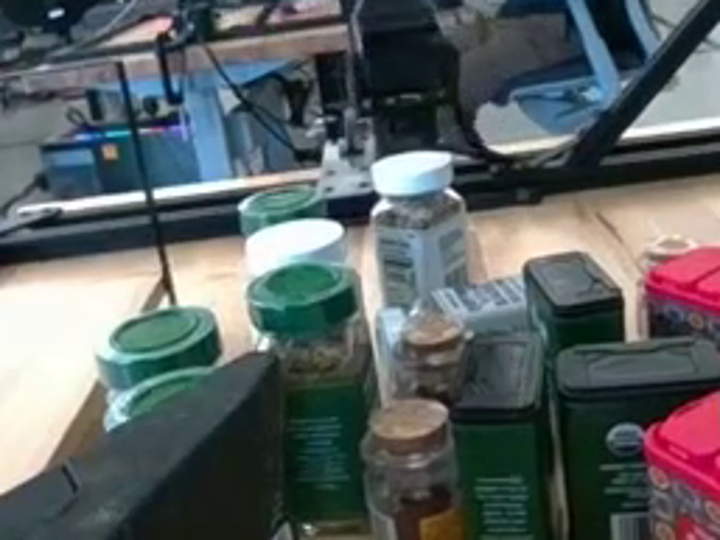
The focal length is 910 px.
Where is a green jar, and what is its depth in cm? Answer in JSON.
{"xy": [497, 415], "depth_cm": 30.3}
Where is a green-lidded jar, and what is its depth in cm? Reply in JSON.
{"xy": [303, 295], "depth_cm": 35.7}
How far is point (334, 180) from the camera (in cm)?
78.8
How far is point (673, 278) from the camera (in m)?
0.384
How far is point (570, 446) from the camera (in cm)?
31.7
